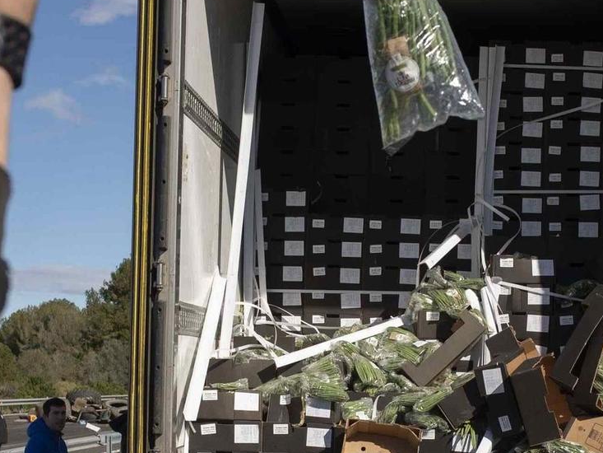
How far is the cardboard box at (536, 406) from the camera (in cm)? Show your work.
Opposite edges: (528, 363), (553, 440)
Real span ≈ 33.9 cm
Span in the image = √((553 - 528)² + (440 - 363)²) = 81 px
Focal length ≈ 1260 px
Depth = focal length × real span / span in the image = 1260 × 33.9 / 81 = 527.3 cm
